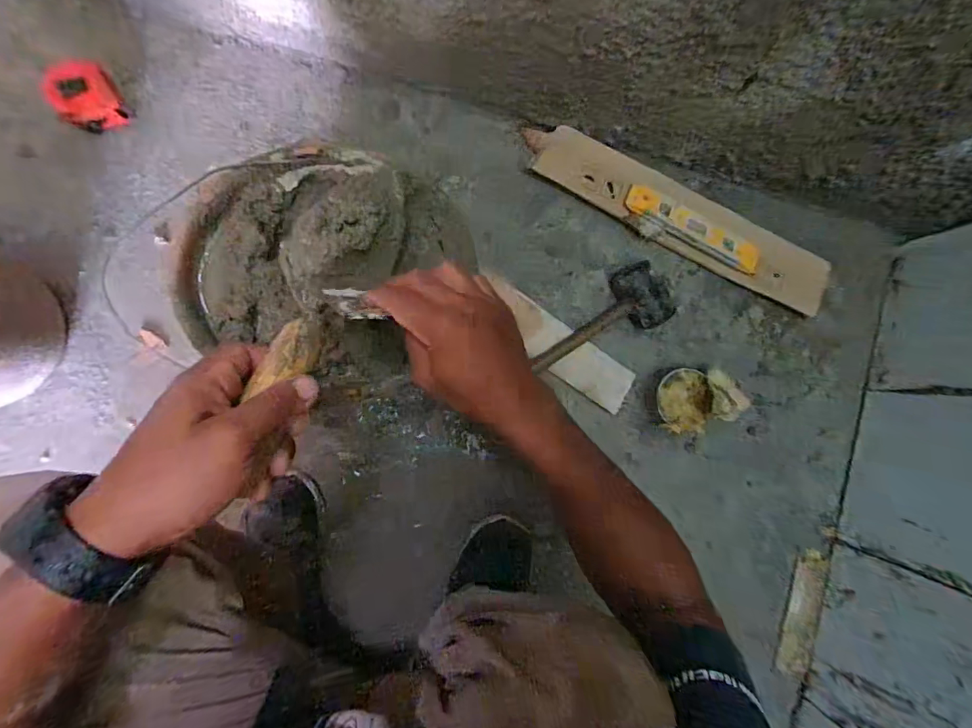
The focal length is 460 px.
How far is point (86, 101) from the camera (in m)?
0.565
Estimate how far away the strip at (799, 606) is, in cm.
71.1
